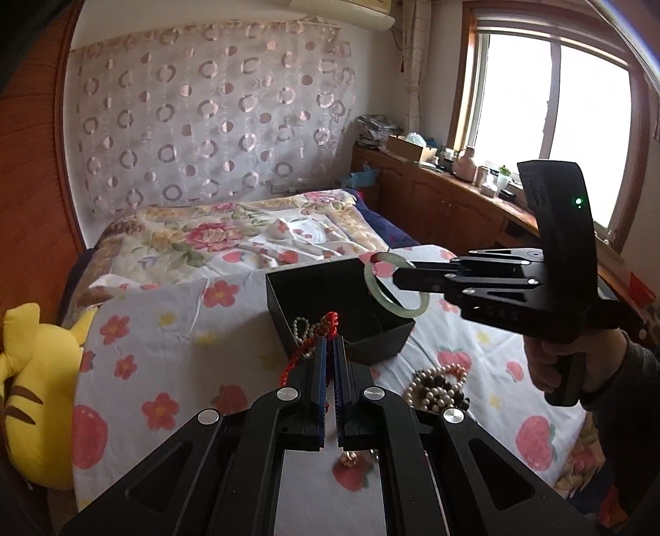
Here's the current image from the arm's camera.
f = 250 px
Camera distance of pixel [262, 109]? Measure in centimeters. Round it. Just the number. 156
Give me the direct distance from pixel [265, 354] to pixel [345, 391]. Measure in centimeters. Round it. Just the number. 21
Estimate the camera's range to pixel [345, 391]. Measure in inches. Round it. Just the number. 3
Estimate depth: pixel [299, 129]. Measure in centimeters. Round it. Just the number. 178
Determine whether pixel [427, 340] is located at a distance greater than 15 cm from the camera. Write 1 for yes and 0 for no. 1
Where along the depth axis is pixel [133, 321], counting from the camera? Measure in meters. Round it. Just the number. 0.27
